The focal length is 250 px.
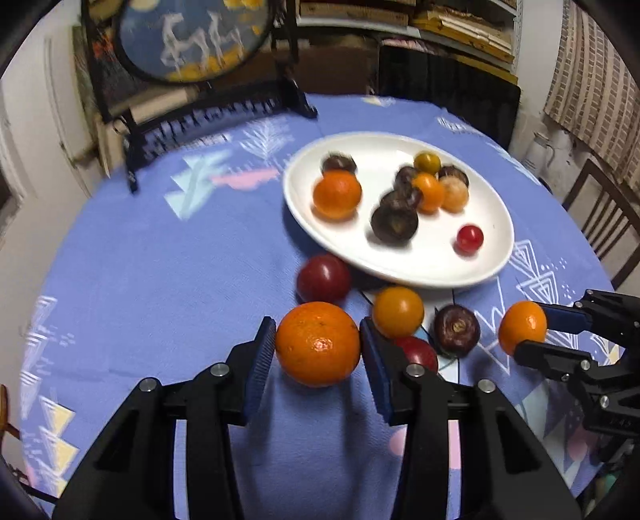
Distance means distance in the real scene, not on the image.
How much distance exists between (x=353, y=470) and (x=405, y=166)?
302 millimetres

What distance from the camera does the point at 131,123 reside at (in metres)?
0.280

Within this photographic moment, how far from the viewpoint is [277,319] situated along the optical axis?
0.586ft

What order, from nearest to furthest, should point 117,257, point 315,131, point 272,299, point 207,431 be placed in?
point 207,431
point 272,299
point 117,257
point 315,131

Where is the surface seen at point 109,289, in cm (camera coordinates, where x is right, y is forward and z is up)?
(-21.9, 19.0, -2.8)

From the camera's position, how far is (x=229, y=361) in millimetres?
85

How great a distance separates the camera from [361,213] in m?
0.242

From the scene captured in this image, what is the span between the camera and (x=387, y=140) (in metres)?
0.310

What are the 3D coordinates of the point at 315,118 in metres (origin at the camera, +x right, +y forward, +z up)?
(-0.002, 0.450, 0.302)

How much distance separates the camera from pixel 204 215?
25.5 cm

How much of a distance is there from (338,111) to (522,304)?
1.754ft

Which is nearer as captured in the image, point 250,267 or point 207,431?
point 207,431

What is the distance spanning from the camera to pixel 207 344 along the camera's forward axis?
0.537 feet

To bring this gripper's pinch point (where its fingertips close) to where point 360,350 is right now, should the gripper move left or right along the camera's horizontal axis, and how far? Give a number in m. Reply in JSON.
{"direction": "right", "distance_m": 0.022}

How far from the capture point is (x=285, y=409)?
5.41 inches

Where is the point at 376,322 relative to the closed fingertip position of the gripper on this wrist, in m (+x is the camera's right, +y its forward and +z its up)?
(0.040, 0.028, -0.005)

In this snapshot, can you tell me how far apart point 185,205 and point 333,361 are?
265 mm

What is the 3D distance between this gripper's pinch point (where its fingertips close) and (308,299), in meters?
0.040

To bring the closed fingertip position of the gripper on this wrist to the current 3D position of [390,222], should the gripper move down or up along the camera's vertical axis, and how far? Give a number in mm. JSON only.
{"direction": "up", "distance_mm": 68}

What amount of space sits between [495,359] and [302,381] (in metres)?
0.160

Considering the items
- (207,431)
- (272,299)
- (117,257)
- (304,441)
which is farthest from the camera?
(117,257)

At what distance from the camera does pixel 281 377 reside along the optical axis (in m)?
0.151

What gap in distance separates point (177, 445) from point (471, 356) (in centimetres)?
22.6

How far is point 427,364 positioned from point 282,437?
0.326 ft

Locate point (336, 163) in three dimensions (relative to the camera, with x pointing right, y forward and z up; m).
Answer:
(0.023, 0.263, 0.113)

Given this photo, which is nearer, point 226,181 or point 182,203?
point 182,203

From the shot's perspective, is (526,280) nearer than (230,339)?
No
